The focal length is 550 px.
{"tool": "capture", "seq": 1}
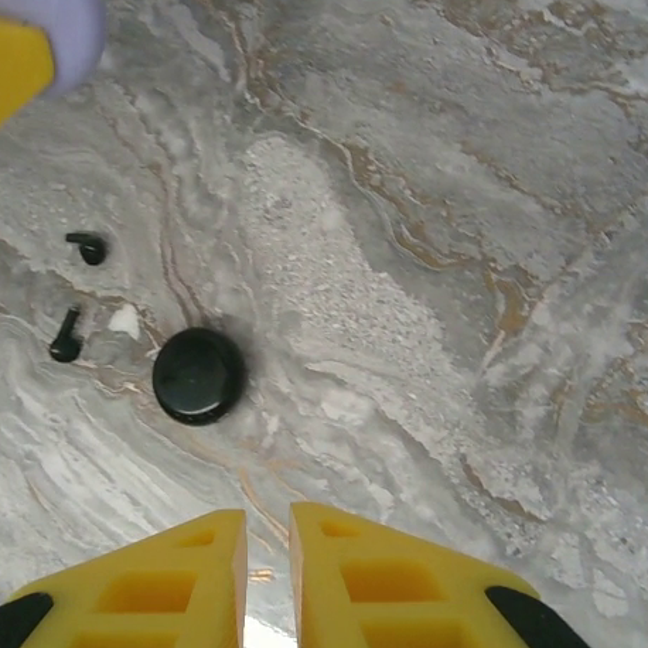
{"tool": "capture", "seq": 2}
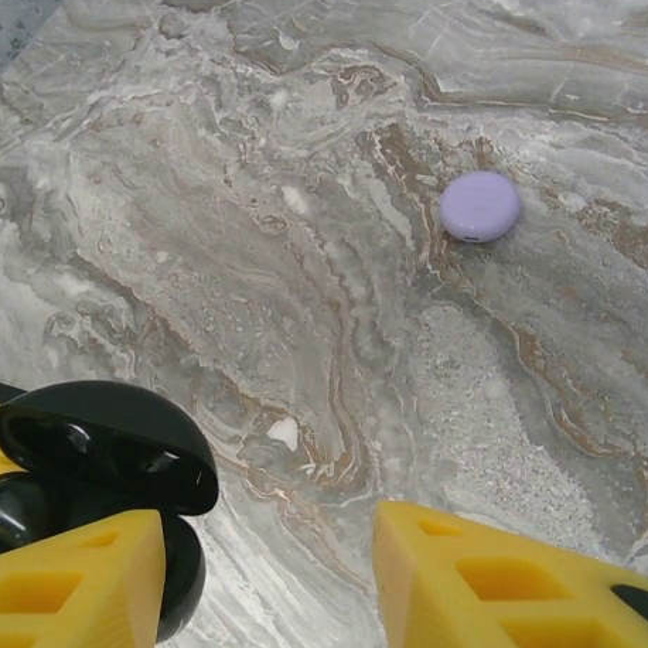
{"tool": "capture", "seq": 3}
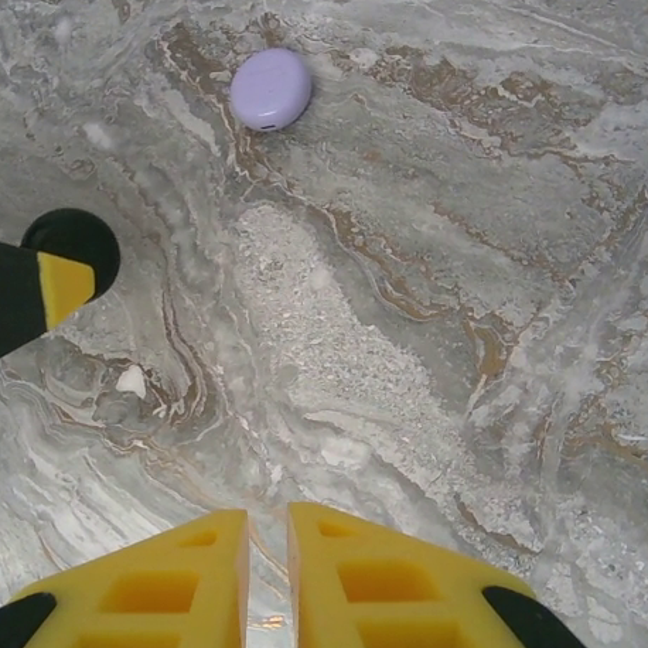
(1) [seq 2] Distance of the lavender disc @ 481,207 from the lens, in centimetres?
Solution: It's roughly 34.9 centimetres from the lens.
